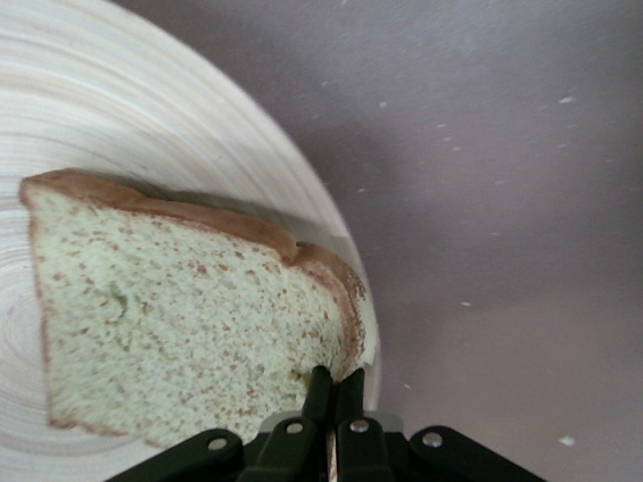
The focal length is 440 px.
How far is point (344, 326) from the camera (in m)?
0.147
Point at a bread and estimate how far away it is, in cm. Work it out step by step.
Position in the image: (190, 320)
Edge pixels: (39, 293), (372, 357)
Size in the image = sqrt((372 - 39)^2 + (357 - 293)^2) = 339 px
Real size ≈ 13.0 cm
Depth = focal length * real size / size in the image = 440 * 13.0 / 339 = 16.9 cm
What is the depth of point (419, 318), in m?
0.222
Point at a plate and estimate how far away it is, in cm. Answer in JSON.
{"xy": [105, 93], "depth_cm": 15.2}
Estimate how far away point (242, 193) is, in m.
0.164
